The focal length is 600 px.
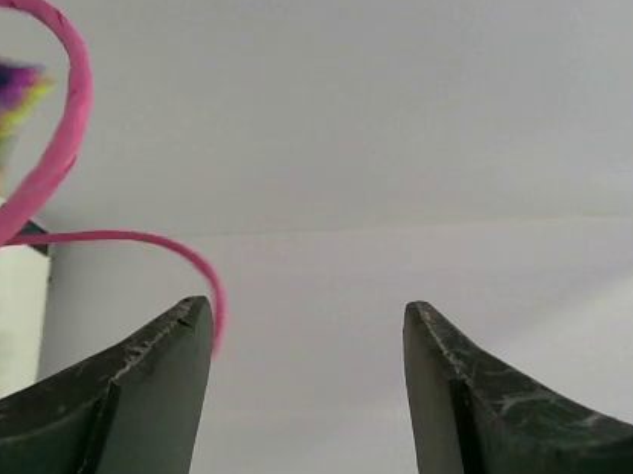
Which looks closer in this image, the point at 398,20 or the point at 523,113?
the point at 398,20

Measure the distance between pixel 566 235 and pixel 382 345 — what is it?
0.955ft

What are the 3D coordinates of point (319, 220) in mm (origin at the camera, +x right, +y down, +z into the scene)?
(4, -22, 799)

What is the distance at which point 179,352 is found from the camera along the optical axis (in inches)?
4.63

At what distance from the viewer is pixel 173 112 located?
0.552 metres

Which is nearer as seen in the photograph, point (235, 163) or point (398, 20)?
point (398, 20)

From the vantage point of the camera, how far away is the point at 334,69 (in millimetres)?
505

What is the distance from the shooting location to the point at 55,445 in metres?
0.068

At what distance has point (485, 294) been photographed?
2.571 ft

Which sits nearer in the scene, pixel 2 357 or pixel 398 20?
pixel 398 20

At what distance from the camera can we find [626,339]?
0.749 m

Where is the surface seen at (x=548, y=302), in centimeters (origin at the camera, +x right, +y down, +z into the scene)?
(30.3, 8.6, 77.3)

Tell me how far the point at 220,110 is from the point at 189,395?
0.458 m

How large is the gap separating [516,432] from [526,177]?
26.71 inches

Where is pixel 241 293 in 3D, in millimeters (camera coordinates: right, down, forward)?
(-101, 76, 812)

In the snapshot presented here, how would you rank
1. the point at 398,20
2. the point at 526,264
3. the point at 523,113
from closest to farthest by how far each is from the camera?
the point at 398,20 < the point at 523,113 < the point at 526,264

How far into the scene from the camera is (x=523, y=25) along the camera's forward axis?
0.463 metres

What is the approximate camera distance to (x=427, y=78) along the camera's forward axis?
521 millimetres

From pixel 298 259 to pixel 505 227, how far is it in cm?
28.6

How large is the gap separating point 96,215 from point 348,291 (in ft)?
1.113

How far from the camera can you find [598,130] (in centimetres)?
60.5

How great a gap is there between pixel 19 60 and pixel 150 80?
0.330 ft

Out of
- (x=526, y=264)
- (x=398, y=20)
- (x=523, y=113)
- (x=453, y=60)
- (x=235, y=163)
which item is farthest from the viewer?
(x=526, y=264)
